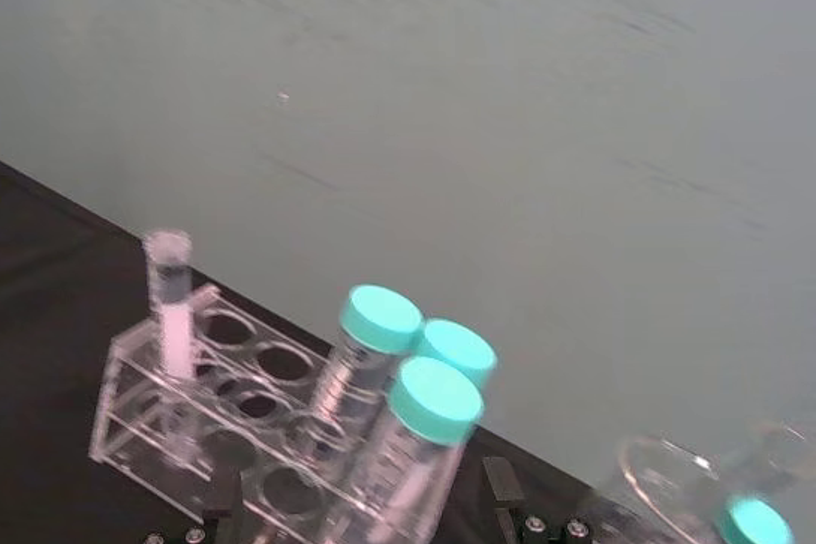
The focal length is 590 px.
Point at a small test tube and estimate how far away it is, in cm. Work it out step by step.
Location: (165, 245)
Endpoints: (166, 231), (171, 376)
Span in the image = sqrt((171 - 166)^2 + (376 - 231)^2) = 145 px
True span: about 6.5 cm
Depth = focal length * true span / span in the image = 590 * 6.5 / 145 = 26.4 cm
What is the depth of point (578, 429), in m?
0.767
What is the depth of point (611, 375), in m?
0.720
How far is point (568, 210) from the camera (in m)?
0.672
